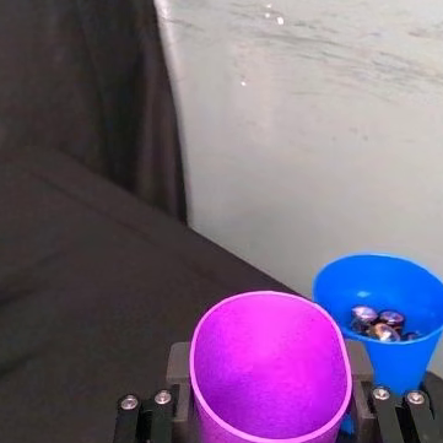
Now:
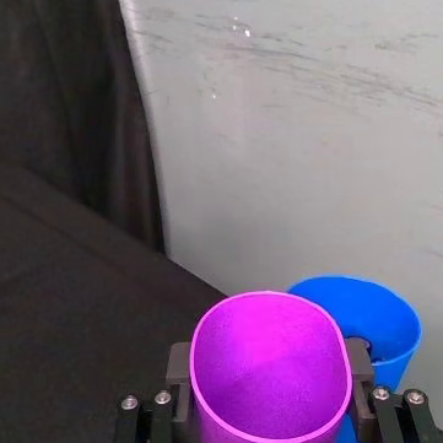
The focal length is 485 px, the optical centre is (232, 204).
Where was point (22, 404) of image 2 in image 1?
[73, 365]
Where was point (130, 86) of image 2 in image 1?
[160, 73]
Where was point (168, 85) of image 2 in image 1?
[198, 72]
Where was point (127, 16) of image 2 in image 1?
[158, 5]
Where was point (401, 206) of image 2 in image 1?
[430, 192]
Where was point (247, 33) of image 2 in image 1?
[280, 21]
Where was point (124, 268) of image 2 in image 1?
[162, 244]
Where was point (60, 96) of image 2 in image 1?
[94, 81]
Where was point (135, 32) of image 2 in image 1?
[166, 20]
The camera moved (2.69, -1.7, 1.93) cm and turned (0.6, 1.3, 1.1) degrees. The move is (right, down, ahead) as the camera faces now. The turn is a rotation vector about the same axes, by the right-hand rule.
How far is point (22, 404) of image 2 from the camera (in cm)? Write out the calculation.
Same point in image 1: (73, 365)
Lens distortion: small
Without the rotation = (73, 365) rotated by (-0.6, -1.3, -1.1) degrees = (63, 375)
Parallax in x = 63 - 22 = 41 px
Pixels from centre = 63 - 232 = -169 px
Depth = (focal length · move right - pixels from centre · move ahead) / parallax = (485 · 2.69 - (-169) · 1.93) / 41 = (1304.65 - (-326.17)) / 41 = 1630.82 / 41 = 39.8 cm
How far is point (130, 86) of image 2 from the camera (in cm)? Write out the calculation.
Same point in image 1: (160, 73)
Lens distortion: small
Without the rotation = (160, 73) rotated by (-0.6, -1.3, -1.1) degrees = (146, 79)
Parallax in x = 146 - 130 = 16 px
Pixels from centre = 146 - 232 = -86 px
Depth = (focal length · move right - pixels from centre · move ahead) / parallax = (485 · 2.69 - (-86) · 1.93) / 16 = (1304.65 - (-165.98)) / 16 = 1470.63 / 16 = 91.9 cm
